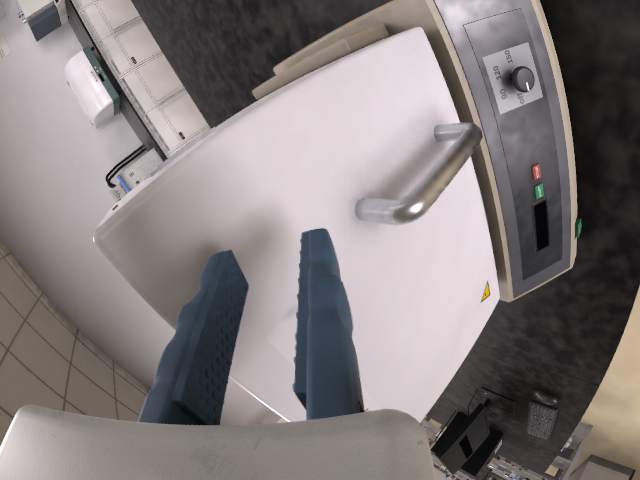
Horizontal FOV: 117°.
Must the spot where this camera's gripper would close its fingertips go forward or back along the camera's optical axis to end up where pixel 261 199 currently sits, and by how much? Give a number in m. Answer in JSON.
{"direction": "forward", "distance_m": 0.054}

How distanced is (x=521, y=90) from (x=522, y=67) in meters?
0.028

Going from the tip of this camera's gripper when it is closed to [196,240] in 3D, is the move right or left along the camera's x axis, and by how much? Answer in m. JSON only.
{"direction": "left", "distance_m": 0.065}

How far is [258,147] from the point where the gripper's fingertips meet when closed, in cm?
8.5

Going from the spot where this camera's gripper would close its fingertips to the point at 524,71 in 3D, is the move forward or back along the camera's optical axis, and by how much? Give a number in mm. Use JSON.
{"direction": "forward", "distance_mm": 128}

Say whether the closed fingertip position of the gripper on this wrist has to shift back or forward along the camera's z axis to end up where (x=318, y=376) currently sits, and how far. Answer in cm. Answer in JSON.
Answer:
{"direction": "back", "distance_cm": 6.8}

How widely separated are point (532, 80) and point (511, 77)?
2.7 cm

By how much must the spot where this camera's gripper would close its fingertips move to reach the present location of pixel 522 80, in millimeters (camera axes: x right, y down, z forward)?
(235, -186, 134)

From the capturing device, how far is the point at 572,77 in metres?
0.307

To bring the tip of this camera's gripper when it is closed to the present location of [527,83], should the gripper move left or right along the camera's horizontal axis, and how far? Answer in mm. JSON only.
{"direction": "right", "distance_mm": 243}

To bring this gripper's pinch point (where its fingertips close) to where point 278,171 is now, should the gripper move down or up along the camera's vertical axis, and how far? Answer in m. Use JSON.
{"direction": "up", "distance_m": 0.049}

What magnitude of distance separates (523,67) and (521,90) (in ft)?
0.091

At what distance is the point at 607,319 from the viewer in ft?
1.632

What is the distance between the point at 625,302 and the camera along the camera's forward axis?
1.428ft

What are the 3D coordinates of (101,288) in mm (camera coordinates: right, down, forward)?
(-2496, 554, 2944)

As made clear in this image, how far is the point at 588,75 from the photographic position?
0.933 ft

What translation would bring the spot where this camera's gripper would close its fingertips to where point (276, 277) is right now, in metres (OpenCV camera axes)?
(-0.023, 0.019, 0.069)

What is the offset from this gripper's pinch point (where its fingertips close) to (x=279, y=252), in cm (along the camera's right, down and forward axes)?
(-2.1, 0.3, 6.8)

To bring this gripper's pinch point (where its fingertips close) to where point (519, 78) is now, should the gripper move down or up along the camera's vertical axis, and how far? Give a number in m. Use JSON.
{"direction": "up", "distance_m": 0.188}

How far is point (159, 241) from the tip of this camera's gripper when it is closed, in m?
0.086
